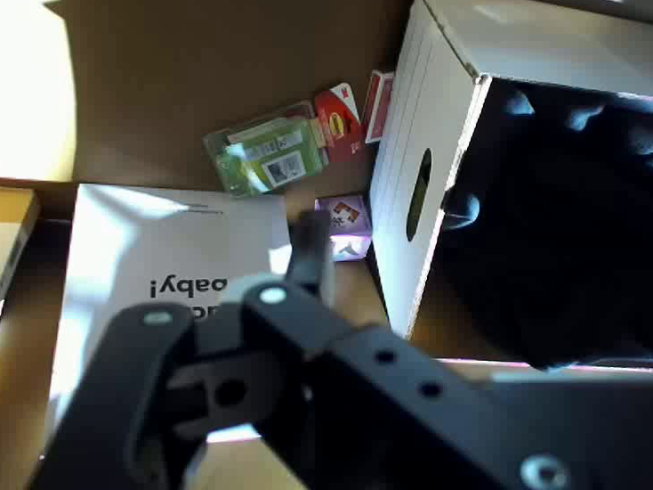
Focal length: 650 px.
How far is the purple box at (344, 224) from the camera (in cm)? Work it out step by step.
True size ≈ 8.3 cm
Endpoints: (339, 196), (350, 259)
Size in pixels = sqrt((350 - 339)^2 + (259 - 196)^2) = 64 px
Depth = focal length * true size / size in pixels = 650 * 8.3 / 64 = 84.3 cm
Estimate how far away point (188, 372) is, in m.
0.10
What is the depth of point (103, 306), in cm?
63.0
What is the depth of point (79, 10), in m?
0.64
